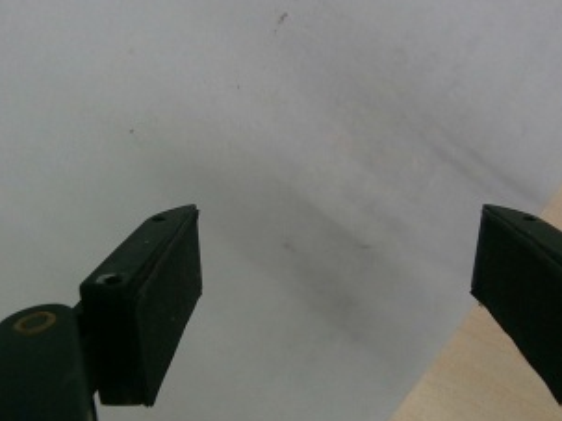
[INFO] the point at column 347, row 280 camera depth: 145mm.
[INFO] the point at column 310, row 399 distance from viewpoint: 147mm.
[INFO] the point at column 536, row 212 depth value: 138mm.
